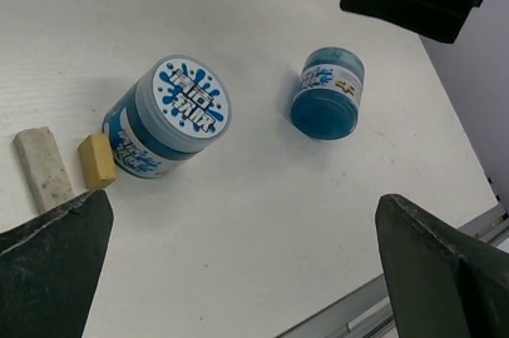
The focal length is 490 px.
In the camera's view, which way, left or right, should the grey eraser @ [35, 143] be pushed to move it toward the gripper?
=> Right.
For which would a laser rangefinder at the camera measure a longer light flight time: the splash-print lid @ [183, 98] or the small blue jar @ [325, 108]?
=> The small blue jar.
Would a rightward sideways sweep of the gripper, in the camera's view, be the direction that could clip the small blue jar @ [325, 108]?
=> Yes.
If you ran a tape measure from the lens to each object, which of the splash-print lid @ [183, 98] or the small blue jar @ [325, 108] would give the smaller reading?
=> The splash-print lid.
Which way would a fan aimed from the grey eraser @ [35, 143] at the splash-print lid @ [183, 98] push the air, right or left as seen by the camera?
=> Right.
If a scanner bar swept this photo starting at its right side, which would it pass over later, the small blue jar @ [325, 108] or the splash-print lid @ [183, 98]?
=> The splash-print lid.
